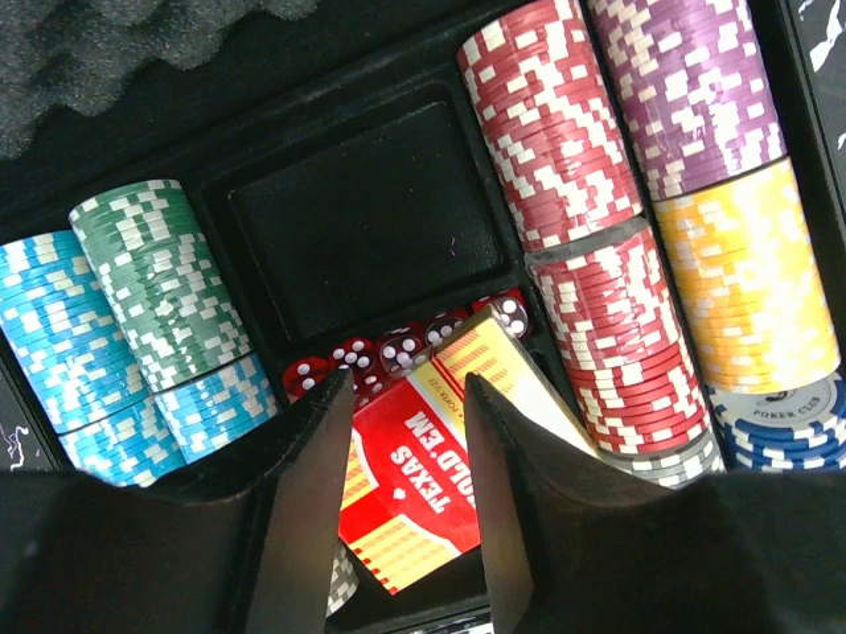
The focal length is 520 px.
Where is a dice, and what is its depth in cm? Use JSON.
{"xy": [309, 370], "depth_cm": 19.0}
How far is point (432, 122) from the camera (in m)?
0.191
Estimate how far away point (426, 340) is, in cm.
18.5
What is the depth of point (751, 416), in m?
0.172
